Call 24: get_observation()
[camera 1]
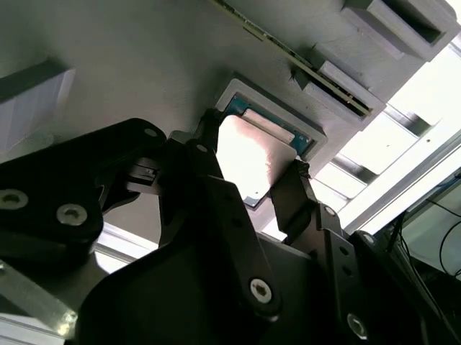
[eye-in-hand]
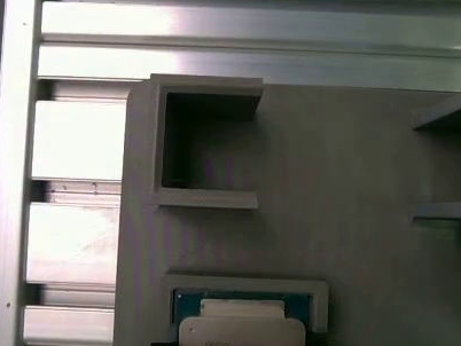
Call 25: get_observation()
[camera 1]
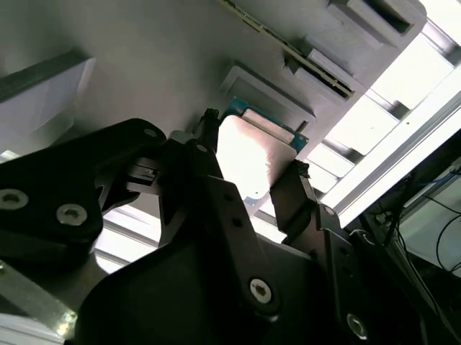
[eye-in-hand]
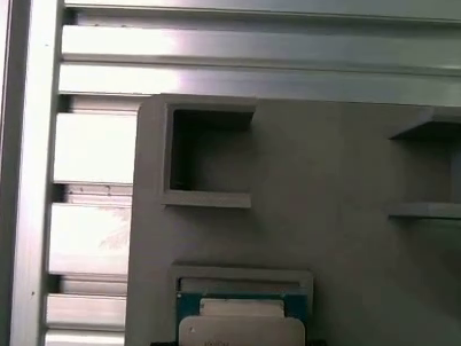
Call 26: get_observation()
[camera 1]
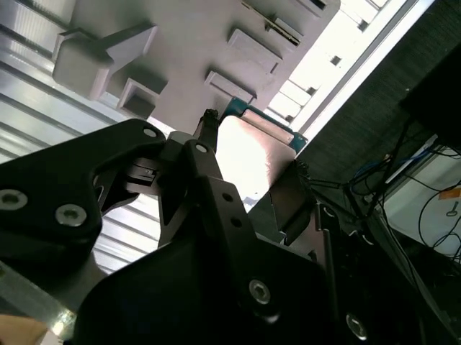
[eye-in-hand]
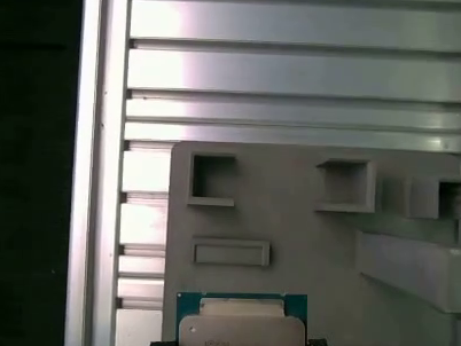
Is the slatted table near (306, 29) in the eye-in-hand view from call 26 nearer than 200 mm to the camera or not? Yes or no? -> no
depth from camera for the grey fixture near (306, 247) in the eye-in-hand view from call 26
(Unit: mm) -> about 340 mm
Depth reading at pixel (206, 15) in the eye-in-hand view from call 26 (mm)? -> about 357 mm
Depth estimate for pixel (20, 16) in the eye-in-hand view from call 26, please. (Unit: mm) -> about 1207 mm
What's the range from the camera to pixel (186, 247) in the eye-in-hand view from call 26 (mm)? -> about 336 mm
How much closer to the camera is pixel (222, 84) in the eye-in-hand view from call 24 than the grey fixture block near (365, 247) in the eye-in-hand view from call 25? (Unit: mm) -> 59 mm
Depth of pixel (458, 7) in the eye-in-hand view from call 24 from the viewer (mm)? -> about 186 mm
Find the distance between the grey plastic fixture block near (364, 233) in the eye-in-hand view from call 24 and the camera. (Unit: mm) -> about 171 mm
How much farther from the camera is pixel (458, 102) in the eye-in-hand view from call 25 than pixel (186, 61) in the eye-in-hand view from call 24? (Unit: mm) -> 27 mm
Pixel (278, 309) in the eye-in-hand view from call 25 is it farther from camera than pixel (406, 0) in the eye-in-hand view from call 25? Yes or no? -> no
